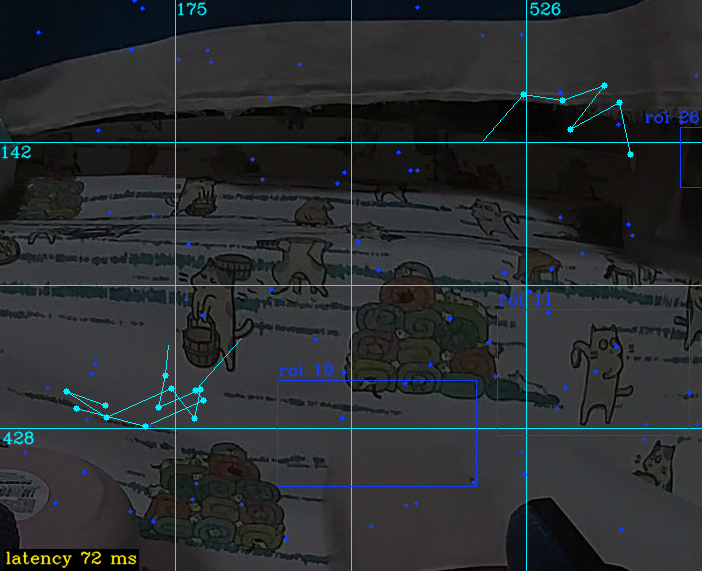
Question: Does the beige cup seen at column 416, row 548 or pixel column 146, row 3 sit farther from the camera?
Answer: Pixel column 146, row 3.

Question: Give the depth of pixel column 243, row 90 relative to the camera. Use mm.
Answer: 304 mm.

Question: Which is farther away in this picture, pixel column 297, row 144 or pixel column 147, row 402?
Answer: Pixel column 297, row 144.

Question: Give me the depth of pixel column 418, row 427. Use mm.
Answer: 282 mm.

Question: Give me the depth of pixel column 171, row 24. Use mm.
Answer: 303 mm.

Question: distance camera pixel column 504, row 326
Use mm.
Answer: 282 mm.

